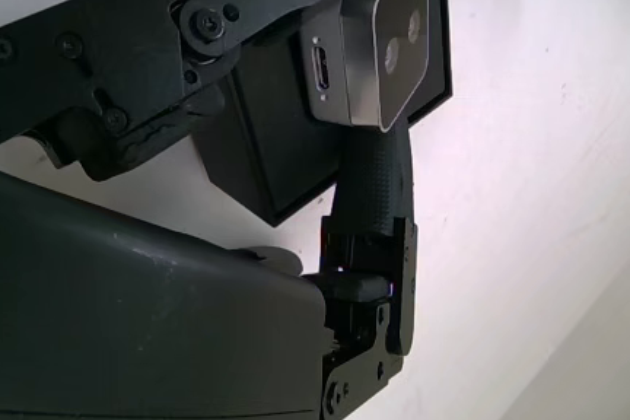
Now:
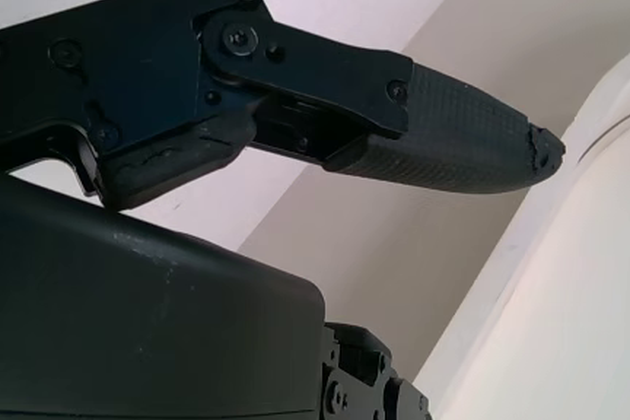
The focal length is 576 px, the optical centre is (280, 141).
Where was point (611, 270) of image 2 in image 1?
out of view
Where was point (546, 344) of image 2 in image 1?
out of view
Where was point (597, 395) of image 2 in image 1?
out of view
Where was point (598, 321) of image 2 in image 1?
out of view
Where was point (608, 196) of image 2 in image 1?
out of view
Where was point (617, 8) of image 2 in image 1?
out of view
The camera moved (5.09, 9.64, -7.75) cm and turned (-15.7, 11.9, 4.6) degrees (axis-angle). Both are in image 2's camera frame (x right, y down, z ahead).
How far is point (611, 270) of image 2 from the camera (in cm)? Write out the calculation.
In image 1: out of view, so can't triangulate
Depth by eye ~ 77.3 cm
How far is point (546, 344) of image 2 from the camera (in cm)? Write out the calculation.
In image 1: out of view, so can't triangulate
Depth by eye ~ 72.5 cm
